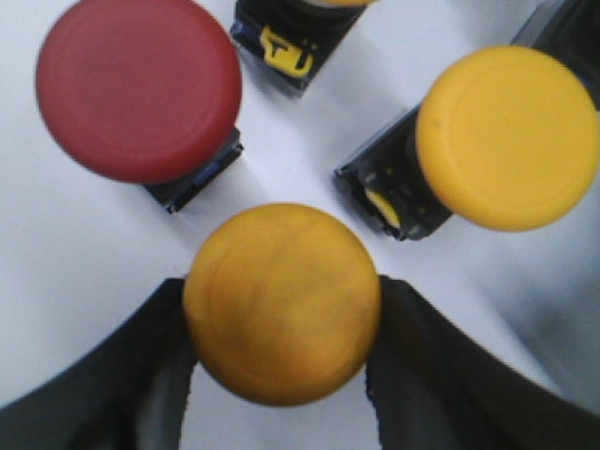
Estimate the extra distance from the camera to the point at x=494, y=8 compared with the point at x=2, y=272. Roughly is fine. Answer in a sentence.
The extra depth of the point at x=494, y=8 over the point at x=2, y=272 is 3 centimeters.
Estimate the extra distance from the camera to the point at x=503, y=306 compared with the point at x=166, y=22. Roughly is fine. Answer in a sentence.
The extra depth of the point at x=503, y=306 over the point at x=166, y=22 is 9 centimeters.
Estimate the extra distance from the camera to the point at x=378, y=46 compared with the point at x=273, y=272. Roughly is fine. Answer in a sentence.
The extra depth of the point at x=378, y=46 over the point at x=273, y=272 is 8 centimeters.
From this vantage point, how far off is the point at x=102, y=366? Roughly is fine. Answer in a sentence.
The point at x=102, y=366 is at a depth of 8 centimeters.
